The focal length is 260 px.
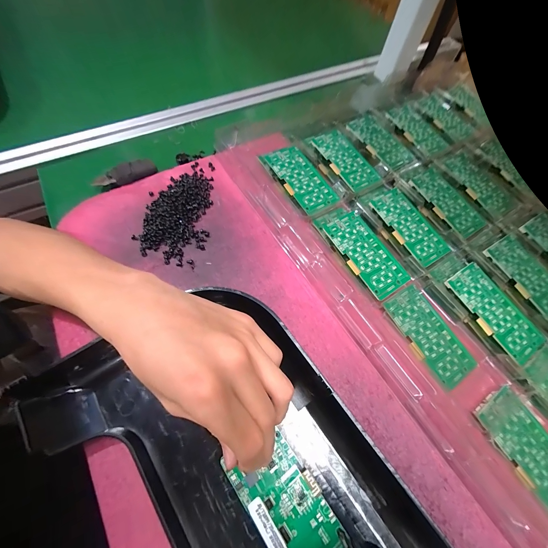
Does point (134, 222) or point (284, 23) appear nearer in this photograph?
point (134, 222)

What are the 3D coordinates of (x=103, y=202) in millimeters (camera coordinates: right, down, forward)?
(-198, -83, 299)

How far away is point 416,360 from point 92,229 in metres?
0.36

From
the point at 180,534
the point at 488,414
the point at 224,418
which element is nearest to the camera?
the point at 224,418

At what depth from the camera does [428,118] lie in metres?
0.38

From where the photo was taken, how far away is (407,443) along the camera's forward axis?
21.5 centimetres

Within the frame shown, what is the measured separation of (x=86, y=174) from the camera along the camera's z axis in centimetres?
34.4

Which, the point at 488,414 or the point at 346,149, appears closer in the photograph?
the point at 488,414

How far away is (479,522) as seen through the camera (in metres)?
0.19

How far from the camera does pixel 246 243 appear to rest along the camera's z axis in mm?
288

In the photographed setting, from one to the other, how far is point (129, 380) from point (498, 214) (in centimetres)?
44.0

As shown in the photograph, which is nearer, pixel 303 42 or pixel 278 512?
pixel 278 512

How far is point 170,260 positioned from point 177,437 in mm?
161

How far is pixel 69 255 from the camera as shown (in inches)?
8.02

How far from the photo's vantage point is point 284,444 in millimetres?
201

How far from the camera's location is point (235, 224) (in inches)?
11.67

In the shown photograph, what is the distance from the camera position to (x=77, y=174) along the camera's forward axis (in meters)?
0.34

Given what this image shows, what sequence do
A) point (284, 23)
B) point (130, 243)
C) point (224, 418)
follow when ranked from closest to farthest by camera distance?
point (224, 418) < point (130, 243) < point (284, 23)

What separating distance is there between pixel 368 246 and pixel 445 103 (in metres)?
0.32

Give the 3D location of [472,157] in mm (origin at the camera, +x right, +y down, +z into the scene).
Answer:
(273, -160, 355)

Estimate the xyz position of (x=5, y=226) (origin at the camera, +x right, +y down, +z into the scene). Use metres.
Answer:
(-0.245, -0.043, 0.236)

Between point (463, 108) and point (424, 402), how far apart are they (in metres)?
0.45

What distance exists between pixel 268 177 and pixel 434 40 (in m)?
0.38
